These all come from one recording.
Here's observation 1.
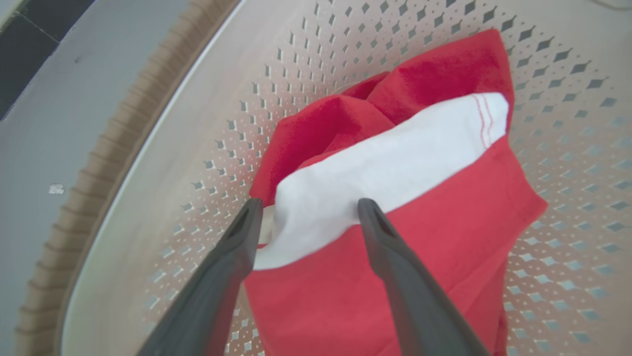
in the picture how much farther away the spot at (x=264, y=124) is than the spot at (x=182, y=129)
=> 51 mm
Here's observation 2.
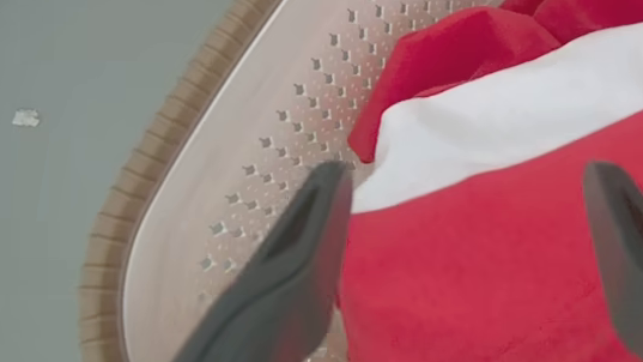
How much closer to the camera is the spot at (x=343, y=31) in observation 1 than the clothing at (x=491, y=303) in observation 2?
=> 40 mm
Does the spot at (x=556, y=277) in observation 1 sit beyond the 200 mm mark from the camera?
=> no
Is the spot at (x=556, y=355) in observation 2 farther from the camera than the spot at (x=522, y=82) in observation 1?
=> yes
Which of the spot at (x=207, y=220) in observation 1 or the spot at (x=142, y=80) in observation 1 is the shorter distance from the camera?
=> the spot at (x=142, y=80) in observation 1
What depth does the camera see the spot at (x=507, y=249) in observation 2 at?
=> 186 mm
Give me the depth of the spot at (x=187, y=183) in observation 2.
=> 205 mm
